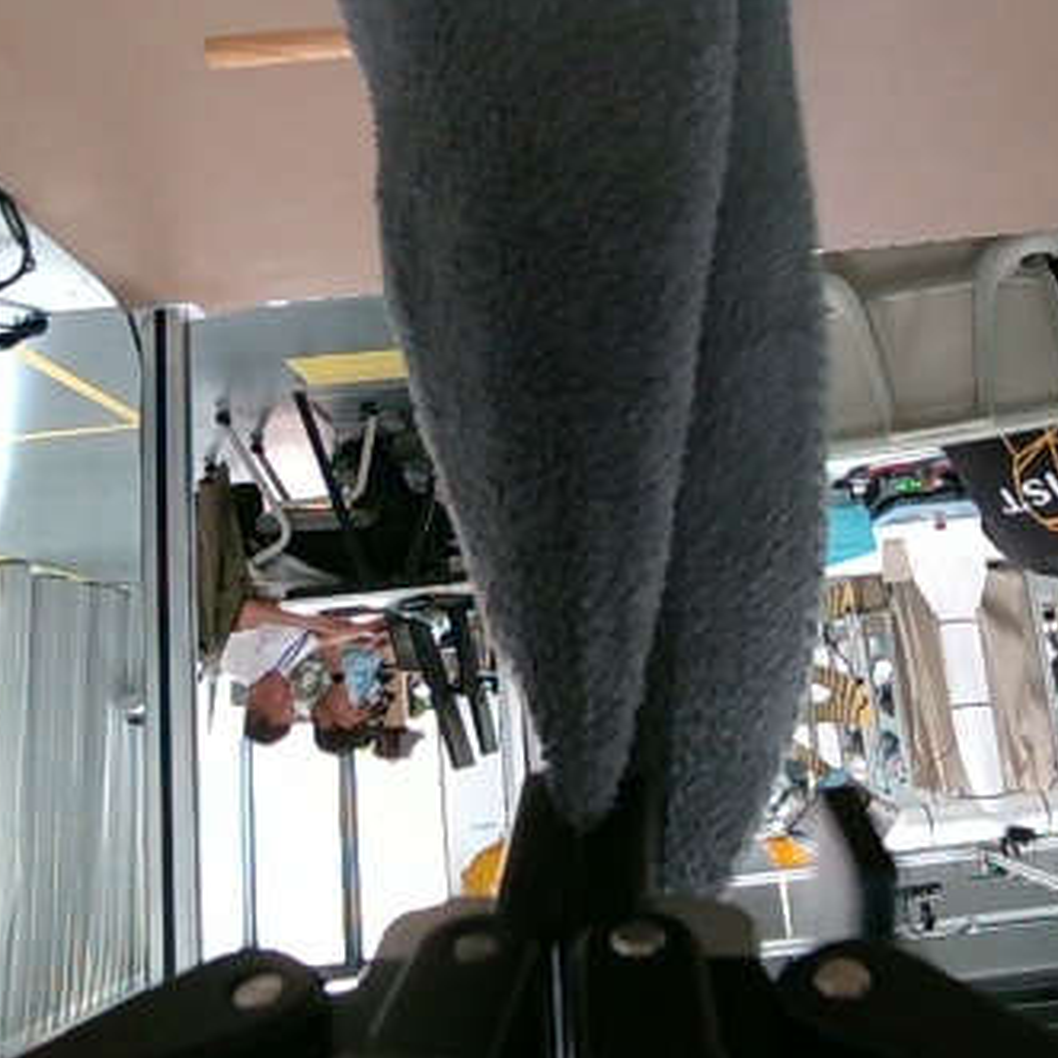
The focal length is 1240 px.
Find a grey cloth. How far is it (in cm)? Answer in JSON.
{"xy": [589, 250], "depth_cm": 14.7}
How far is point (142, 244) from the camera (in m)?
1.07
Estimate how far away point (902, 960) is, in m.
0.11
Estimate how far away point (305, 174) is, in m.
0.98
